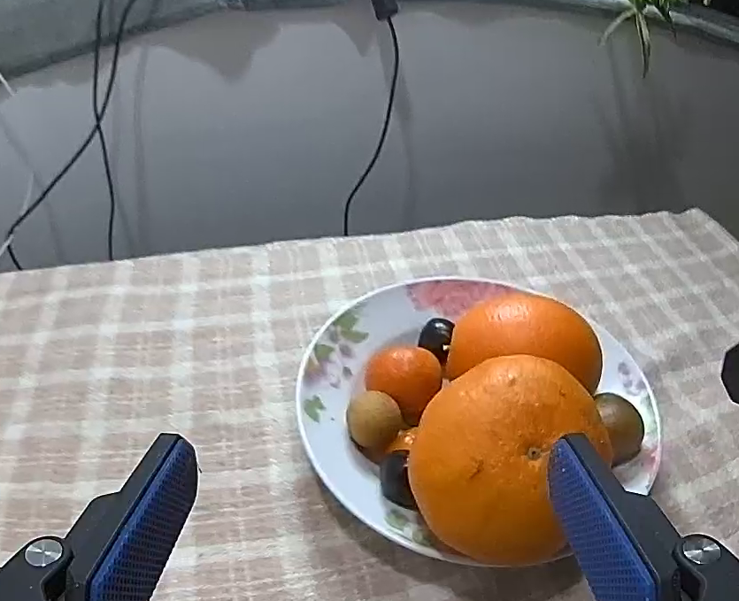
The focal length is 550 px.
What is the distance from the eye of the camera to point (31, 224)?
1.597 feet

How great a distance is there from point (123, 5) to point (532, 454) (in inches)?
17.89

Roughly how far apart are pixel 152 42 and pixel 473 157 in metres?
0.349

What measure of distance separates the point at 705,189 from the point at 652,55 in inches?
9.97

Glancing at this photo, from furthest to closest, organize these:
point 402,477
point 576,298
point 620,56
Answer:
point 620,56 > point 576,298 > point 402,477

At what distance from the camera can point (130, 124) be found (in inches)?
18.09

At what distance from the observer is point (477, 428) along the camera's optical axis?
16.6 centimetres

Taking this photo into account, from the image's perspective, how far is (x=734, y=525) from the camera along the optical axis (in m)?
0.214

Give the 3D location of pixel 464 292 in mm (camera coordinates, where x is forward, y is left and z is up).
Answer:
(314, -55, 5)

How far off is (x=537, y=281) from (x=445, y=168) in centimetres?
23.4

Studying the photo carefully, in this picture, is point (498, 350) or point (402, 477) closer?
point (402, 477)

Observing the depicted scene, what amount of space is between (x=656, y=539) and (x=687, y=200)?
0.756 metres

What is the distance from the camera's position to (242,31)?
43.3 centimetres

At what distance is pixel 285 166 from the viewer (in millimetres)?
526

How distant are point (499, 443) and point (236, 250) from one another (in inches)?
10.98

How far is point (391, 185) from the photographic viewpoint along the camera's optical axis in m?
0.570

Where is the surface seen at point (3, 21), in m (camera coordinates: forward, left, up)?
(0.356, 0.325, 0.247)

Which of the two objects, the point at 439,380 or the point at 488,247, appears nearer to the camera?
the point at 439,380

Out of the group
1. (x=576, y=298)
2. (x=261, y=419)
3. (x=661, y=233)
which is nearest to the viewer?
(x=261, y=419)

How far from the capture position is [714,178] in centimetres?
66.8

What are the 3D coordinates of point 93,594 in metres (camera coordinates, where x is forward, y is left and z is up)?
(0.064, 0.041, -0.043)

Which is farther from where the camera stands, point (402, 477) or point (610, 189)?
point (610, 189)

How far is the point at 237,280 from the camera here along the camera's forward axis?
0.361 m
